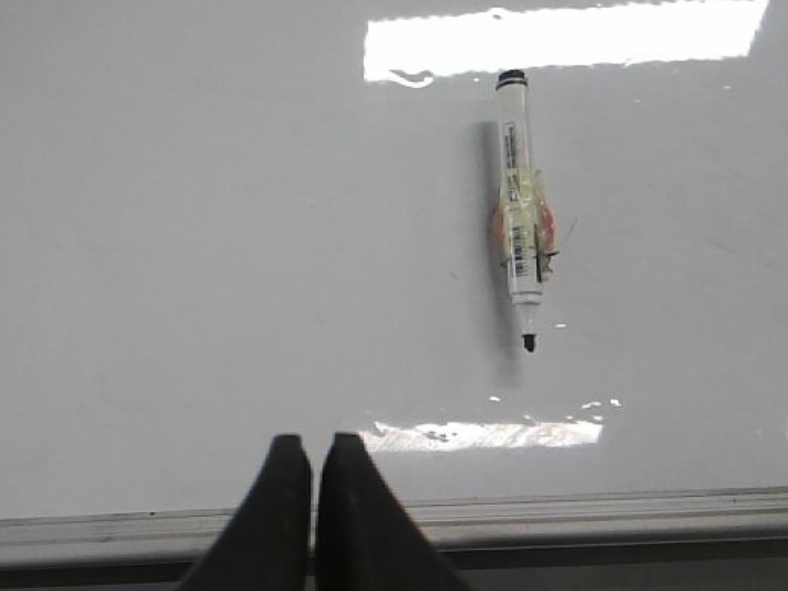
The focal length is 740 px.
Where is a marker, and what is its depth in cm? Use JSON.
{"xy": [522, 218], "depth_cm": 34.4}
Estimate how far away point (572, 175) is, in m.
0.378
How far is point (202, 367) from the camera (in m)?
0.346
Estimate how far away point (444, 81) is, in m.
0.393
